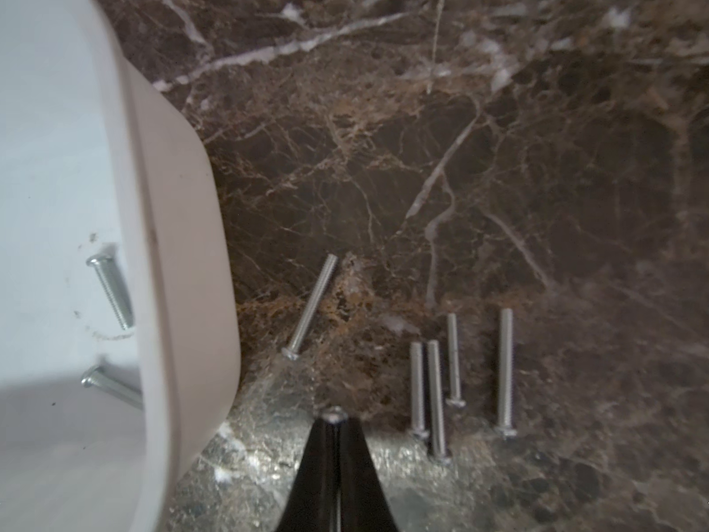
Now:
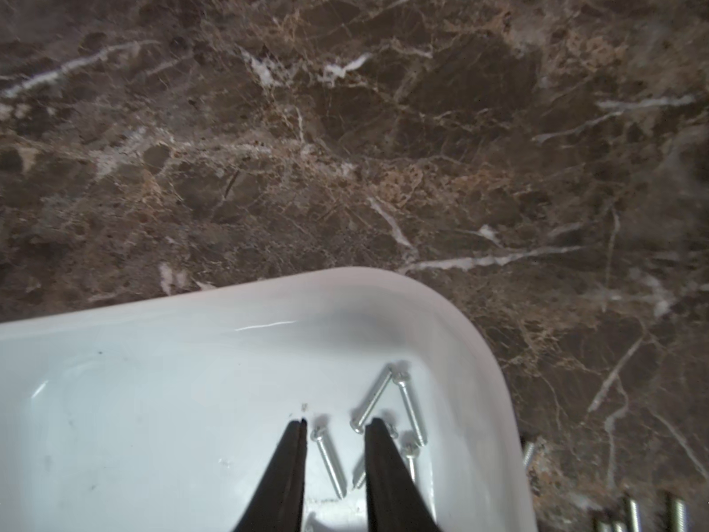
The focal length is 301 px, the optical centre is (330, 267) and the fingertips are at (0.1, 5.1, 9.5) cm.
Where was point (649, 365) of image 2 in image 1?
[482, 153]
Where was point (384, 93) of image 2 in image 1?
out of view
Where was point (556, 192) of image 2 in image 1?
out of view
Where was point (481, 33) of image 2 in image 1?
out of view
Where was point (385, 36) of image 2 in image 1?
out of view
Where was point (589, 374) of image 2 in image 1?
[409, 172]
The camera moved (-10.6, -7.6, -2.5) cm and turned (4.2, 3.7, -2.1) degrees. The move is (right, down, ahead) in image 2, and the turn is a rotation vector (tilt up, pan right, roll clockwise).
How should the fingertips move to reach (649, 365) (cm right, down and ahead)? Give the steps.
Match in image 1: (482, 153)
Lens distortion: small
With the camera's turn undone = (482, 153) rotated by (-4.2, -3.7, 2.1) degrees = (459, 185)
Parallax in x = 459 - 649 = -190 px
Pixels from centre = 459 - 330 = 129 px
Depth = (focal length * move right - pixels from centre * move ahead) / parallax = (301 * (-10.6) - 129 * (-2.5)) / (-190) = (-3190.6 - (-322.5)) / (-190) = -2868.1 / (-190) = 15.1 cm
Right of the camera ~ 16.1 cm
Down from the camera ~ 4.6 cm
From the fingertips = (right, down, depth) - fingertips = (16.1, 4.6, 15.1) - (0.1, 5.1, 9.5) = (16.0, -0.5, 5.6) cm
Would the fingertips close on that exact spot? no
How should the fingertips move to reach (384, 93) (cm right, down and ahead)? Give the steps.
Match in image 1: out of view, so can't triangulate
Estimated depth ~ 17.1 cm
Right of the camera ~ 3.1 cm
Down from the camera ~ -9.2 cm
From the fingertips = (right, down, depth) - fingertips = (3.1, -9.2, 17.1) - (0.1, 5.1, 9.5) = (3.0, -14.3, 7.6) cm
Would the fingertips close on that exact spot? no
